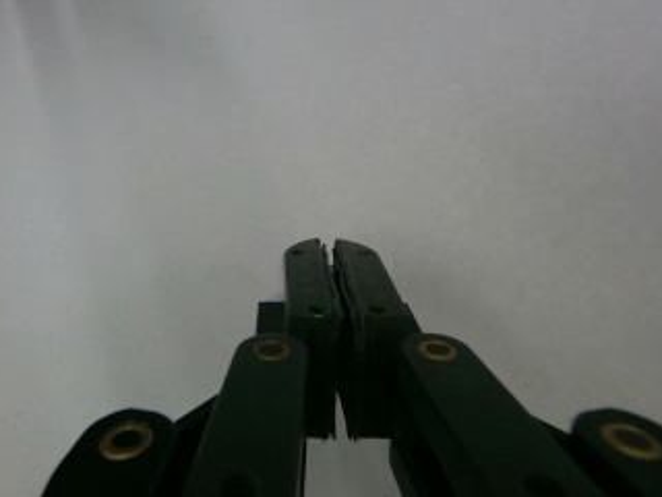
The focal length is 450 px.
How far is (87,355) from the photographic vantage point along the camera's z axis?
0.395ft

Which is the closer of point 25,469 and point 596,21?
point 25,469

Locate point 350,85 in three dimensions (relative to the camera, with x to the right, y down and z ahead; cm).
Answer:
(0.6, -5.2, 14.5)

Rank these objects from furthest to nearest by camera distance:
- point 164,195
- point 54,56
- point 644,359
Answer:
point 54,56, point 164,195, point 644,359

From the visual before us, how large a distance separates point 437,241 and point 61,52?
0.511 ft

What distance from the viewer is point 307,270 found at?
0.301 ft

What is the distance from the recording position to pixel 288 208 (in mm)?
131

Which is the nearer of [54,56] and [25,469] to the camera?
[25,469]

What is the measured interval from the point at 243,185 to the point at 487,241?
0.071m

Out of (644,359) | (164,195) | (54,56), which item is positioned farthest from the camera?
(54,56)

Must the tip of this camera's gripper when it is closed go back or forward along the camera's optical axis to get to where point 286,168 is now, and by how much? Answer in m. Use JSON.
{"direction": "forward", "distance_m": 0.023}

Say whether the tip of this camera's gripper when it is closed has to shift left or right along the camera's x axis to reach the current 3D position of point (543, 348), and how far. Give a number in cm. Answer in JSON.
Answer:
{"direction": "right", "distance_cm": 5.2}

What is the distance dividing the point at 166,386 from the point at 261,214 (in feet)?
0.179

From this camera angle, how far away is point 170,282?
0.126 metres

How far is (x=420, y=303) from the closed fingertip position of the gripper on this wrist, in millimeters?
27

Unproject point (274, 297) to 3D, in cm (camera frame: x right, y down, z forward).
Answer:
(-1.5, 1.3, 11.8)

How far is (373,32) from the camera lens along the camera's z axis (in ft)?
0.497

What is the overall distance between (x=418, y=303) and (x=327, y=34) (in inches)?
3.81

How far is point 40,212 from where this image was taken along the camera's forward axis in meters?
0.138

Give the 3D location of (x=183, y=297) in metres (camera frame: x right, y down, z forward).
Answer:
(-0.042, 0.014, 0.124)

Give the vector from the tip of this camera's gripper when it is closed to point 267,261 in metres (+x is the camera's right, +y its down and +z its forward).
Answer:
(-0.016, -0.003, 0.013)

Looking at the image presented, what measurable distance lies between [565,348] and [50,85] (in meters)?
0.186

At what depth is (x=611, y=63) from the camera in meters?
0.139

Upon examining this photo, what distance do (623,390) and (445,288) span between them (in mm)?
44

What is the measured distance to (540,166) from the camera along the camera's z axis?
129mm

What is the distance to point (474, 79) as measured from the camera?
14.1 cm
